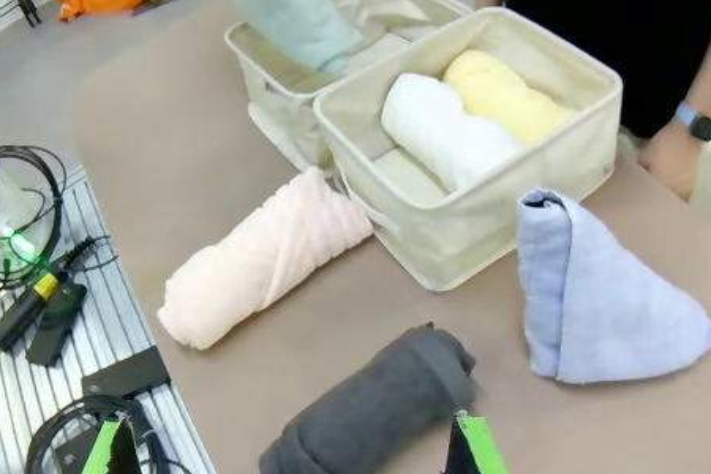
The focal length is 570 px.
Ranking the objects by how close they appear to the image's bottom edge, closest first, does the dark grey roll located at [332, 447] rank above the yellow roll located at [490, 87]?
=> Yes
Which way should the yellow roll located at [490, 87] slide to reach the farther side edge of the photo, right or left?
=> Left
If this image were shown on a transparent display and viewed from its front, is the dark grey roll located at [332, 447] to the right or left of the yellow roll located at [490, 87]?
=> Left
